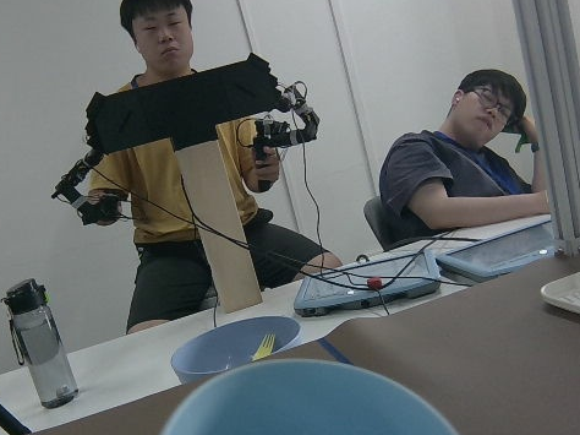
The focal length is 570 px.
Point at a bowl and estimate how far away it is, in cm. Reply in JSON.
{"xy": [224, 347], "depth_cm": 90.0}
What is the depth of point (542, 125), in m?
0.75
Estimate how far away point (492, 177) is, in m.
1.70
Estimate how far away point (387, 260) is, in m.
1.28
